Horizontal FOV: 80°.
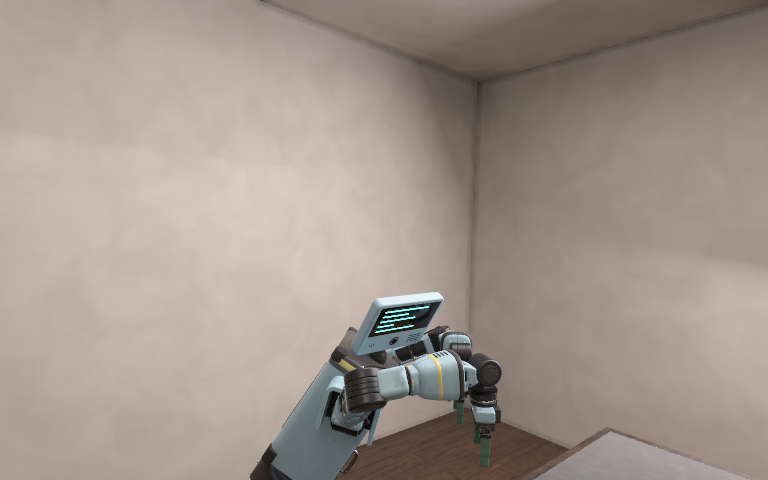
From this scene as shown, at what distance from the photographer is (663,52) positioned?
3.012 m

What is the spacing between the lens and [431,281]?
3866mm

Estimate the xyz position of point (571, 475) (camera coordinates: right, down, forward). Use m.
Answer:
(0.648, 0.814, 1.573)

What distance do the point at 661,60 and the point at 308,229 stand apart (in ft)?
8.542

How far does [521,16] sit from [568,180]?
50.05 inches

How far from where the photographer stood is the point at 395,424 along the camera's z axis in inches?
143.96

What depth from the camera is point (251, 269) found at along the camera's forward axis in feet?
9.179

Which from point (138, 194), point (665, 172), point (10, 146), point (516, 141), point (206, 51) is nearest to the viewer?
point (10, 146)

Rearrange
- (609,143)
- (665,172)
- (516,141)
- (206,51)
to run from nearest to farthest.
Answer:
(206,51) < (665,172) < (609,143) < (516,141)

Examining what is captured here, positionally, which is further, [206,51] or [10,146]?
[206,51]

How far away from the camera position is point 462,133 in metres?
4.052

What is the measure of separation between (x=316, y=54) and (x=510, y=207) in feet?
6.555

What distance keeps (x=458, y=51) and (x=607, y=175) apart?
1.433 meters

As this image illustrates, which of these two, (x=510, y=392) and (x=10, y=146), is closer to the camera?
(x=10, y=146)

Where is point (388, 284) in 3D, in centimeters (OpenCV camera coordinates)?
(3.5, 34.7, 354.5)

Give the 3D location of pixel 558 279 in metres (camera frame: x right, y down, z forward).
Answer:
(1.364, 0.309, 3.556)

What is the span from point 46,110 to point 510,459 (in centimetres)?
351.1

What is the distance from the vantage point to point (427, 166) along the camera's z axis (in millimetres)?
3776

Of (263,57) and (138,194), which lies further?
(263,57)

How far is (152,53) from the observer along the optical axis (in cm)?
238.7

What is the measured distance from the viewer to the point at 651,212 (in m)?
3.060

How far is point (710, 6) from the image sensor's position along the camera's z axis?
2661 millimetres

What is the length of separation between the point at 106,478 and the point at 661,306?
3.418m
